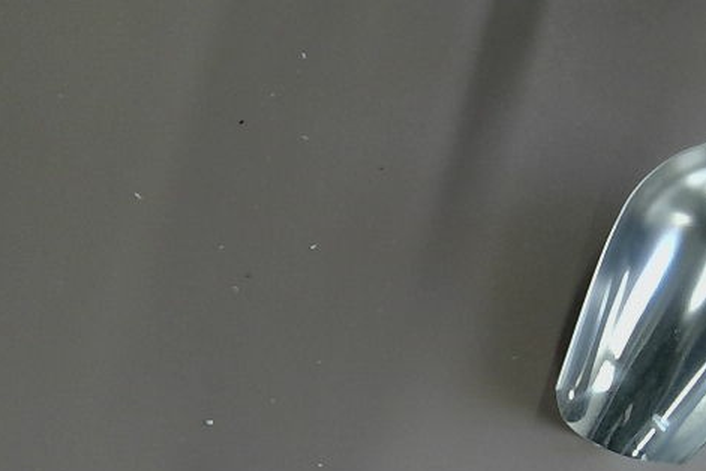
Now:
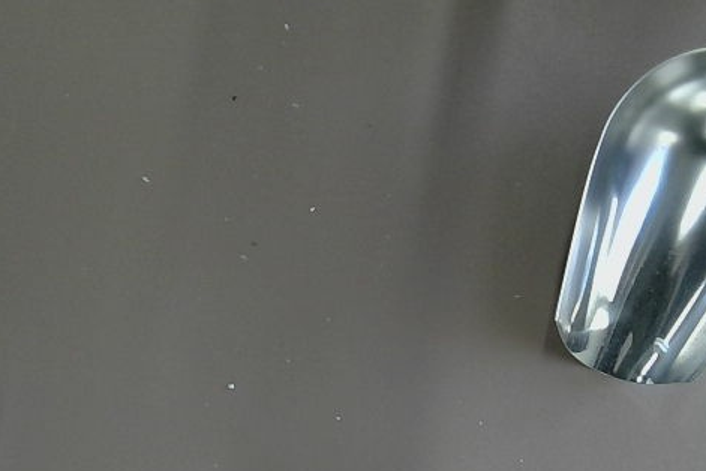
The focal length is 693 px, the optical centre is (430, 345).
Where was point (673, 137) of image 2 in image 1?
[687, 219]
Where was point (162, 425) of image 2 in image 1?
[130, 457]
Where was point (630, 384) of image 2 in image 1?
[620, 458]
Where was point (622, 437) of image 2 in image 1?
out of view
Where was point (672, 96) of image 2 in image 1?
[690, 180]
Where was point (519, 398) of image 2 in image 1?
[508, 461]
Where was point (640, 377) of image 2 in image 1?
[636, 451]
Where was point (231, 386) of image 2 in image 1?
[210, 422]
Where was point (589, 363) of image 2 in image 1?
[583, 433]
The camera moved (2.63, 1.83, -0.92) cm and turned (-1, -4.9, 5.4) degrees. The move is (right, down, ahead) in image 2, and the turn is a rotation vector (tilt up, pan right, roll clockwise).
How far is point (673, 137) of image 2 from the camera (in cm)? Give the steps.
Same point in image 1: (687, 219)
Lens distortion: small
Without the rotation = (687, 219) rotated by (1, 4.9, -5.4) degrees = (743, 174)
Shift in x = 743 − 673 = 70 px
Pixels from centre = 743 − 430 = 313 px
Depth = (focal length × move right − pixels from centre × move ahead) / shift = (693 × 2.63 − 313 × (-0.92)) / 70 = (1822.59 − (-287.96)) / 70 = 2110.55 / 70 = 30.2 cm
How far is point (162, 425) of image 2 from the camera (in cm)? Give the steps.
Same point in image 1: (130, 457)
Lens distortion: small
Without the rotation = (130, 457) rotated by (1, 4.9, -5.4) degrees = (209, 465)
Shift in x = 209 − 162 = 47 px
Pixels from centre = 209 − 430 = -221 px
Depth = (focal length × move right − pixels from centre × move ahead) / shift = (693 × 2.63 − (-221) × (-0.92)) / 47 = (1822.59 − 203.32) / 47 = 1619.27 / 47 = 34.5 cm
